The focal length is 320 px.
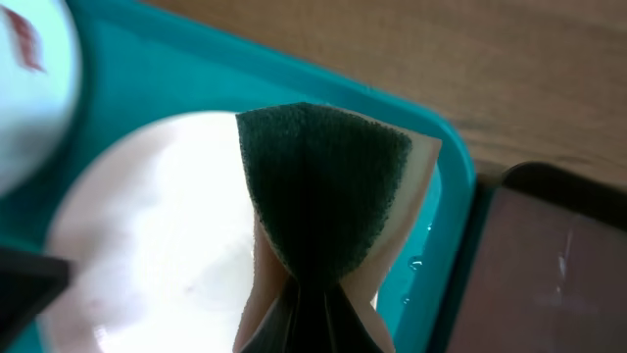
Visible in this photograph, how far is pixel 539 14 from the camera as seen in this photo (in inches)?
8.82

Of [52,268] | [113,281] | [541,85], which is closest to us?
[52,268]

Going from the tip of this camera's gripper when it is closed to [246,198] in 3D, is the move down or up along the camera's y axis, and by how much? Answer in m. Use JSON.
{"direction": "up", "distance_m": 0.020}

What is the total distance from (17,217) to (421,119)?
0.268 m

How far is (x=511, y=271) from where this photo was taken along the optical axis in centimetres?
19.8

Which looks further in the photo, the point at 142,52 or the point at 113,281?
the point at 142,52

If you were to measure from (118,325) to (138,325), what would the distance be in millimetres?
12

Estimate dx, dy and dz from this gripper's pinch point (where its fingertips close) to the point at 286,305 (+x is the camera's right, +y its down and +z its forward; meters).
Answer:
(-0.005, -0.005, -0.023)

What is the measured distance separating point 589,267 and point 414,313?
11.5 centimetres

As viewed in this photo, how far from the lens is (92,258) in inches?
7.70

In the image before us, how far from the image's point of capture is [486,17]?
224 mm

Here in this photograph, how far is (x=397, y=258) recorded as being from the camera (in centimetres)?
20.0

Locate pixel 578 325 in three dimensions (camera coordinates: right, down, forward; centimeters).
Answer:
(16.5, 9.3, 19.5)

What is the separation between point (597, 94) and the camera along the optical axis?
0.709 ft

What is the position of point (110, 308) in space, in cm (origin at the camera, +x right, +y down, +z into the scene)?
(-12.3, 8.1, 19.3)

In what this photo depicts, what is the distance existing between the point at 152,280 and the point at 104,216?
0.165 ft

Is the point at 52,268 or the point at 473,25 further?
the point at 473,25

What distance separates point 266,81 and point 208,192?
8.3cm

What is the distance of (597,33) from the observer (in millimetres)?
222

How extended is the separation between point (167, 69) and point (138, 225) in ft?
0.348

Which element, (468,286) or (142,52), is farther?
(142,52)

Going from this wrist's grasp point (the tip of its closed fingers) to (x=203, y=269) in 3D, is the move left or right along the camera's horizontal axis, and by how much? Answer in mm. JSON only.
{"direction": "left", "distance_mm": 67}

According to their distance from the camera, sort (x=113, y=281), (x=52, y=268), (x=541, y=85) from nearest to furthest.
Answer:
(x=52, y=268)
(x=113, y=281)
(x=541, y=85)

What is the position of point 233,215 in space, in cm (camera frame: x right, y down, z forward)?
(-4.9, 2.5, 20.1)

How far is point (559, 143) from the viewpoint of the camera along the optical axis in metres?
0.212

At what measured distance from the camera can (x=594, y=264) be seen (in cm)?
19.9

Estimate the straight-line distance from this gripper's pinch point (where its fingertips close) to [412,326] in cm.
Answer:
12.8
